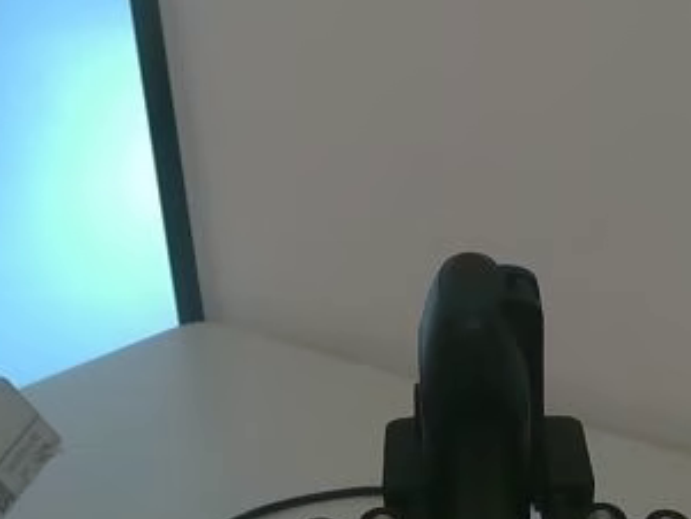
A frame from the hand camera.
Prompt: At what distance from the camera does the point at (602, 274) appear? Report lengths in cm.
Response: 51.5 cm

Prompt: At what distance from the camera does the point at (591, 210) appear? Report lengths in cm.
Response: 50.9 cm

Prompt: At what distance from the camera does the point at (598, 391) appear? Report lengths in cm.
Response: 53.7 cm

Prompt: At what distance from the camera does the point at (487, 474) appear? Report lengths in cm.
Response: 15.1 cm

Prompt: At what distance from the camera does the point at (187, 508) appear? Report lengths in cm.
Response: 48.3 cm

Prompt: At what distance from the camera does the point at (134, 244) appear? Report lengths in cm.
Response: 85.5 cm

